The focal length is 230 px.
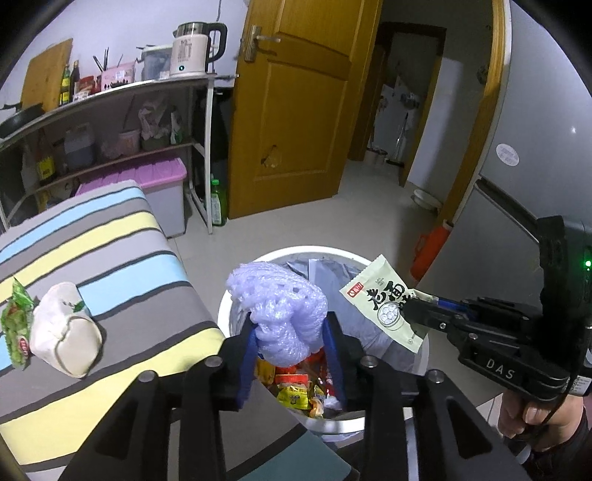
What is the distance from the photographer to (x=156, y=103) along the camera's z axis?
66.1 centimetres

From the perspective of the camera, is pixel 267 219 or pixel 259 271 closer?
pixel 259 271

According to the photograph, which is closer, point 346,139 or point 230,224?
point 230,224

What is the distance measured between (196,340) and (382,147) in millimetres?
3431

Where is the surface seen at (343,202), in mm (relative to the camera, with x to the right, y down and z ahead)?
(360, -403, 1572)

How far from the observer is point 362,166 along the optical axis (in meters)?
2.458

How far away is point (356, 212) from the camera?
58.71 inches

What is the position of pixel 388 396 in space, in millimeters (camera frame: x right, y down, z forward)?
(29, 43, 57)

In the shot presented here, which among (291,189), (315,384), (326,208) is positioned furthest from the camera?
(326,208)

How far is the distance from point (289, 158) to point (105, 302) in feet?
3.809

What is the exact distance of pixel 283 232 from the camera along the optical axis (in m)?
1.169

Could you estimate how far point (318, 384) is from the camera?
0.329 metres

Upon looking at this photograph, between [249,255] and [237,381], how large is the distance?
949mm

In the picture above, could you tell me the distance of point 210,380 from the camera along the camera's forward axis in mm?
65

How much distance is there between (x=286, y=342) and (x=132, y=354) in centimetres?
12.0

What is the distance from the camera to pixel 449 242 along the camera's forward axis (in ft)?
1.642

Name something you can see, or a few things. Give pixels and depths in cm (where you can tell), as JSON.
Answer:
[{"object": "purple foam fruit net", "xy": [279, 307]}, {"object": "purple-lidded box", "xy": [148, 178], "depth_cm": 75.7}, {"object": "green wrapper", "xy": [17, 329]}, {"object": "striped table", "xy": [93, 259]}, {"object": "metal shelf", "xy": [209, 142]}, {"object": "white trash bin", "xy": [330, 252], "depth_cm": 32.4}]

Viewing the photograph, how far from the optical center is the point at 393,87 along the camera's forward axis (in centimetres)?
221.6
